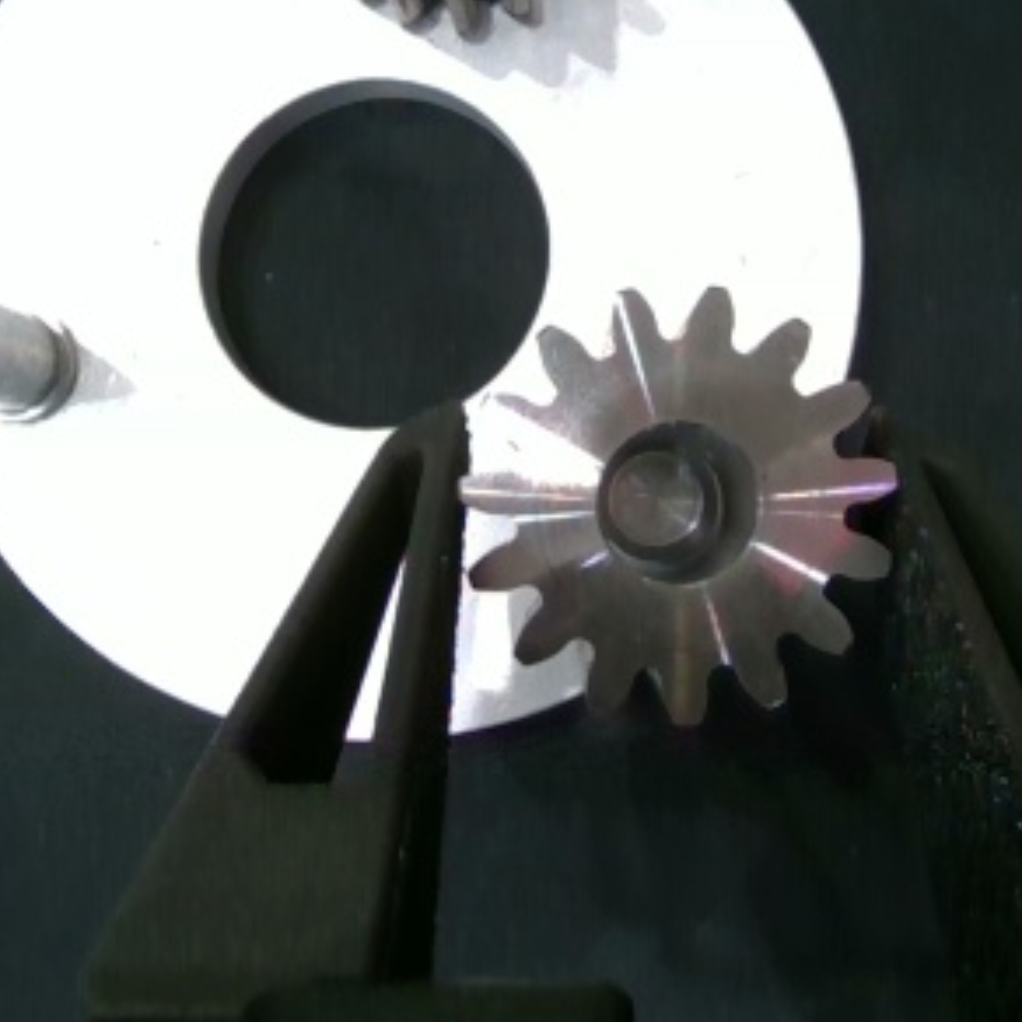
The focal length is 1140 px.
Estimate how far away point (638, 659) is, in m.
0.110
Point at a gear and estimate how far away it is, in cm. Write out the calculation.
Position in the image: (680, 488)
Edges: (679, 341), (679, 722)
Span in pixels = 722 - 341 = 381 px
Real span ≈ 3.7 cm
Distance from the camera = focal length * real span / span in pixels = 1140 * 3.7 / 381 = 11.1 cm
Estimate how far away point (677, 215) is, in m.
0.158
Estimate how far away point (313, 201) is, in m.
0.168
